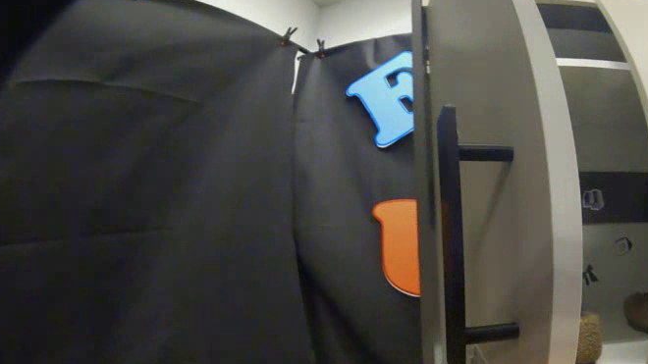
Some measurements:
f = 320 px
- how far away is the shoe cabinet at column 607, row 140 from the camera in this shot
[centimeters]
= 42.0
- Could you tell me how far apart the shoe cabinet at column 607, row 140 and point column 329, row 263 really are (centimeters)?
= 89.8
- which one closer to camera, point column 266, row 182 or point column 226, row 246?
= point column 226, row 246
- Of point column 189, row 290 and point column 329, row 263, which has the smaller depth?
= point column 189, row 290
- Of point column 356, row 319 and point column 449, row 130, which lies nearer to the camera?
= point column 449, row 130
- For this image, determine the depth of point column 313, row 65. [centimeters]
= 135.9
